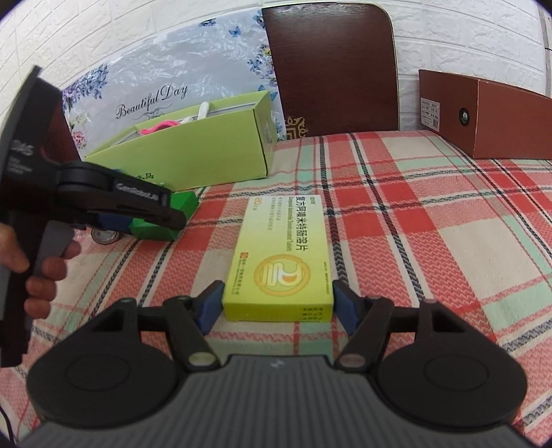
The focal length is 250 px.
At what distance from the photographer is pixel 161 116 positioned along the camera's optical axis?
420 millimetres

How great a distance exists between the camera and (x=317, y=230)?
0.570 feet

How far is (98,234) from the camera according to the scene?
10.01 inches

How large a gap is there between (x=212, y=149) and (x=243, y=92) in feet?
0.566

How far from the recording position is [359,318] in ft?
0.305

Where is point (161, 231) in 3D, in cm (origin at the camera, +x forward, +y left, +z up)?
(23.3, 11.2, -0.8)

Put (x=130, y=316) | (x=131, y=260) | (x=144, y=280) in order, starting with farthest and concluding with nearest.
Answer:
(x=131, y=260), (x=144, y=280), (x=130, y=316)

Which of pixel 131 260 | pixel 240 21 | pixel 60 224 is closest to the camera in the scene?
pixel 60 224

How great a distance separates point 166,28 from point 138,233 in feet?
1.291

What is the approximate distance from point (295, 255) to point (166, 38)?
448 millimetres

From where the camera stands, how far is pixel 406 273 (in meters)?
0.165

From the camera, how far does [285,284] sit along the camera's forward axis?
0.454 feet

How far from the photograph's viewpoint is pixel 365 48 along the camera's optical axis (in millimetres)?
338

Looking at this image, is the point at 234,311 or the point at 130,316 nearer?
the point at 130,316

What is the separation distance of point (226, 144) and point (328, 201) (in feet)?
0.449

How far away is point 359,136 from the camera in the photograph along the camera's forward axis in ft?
1.228

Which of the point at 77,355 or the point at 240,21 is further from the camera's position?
the point at 240,21

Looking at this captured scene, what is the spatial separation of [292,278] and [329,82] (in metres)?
0.367

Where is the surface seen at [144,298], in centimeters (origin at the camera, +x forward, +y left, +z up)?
(18.2, 10.7, -6.1)

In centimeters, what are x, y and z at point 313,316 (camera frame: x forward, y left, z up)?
(13.2, -2.0, -5.1)

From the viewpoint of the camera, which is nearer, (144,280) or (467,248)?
(467,248)

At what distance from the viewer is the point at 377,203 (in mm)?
238

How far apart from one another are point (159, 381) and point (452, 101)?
1.403ft
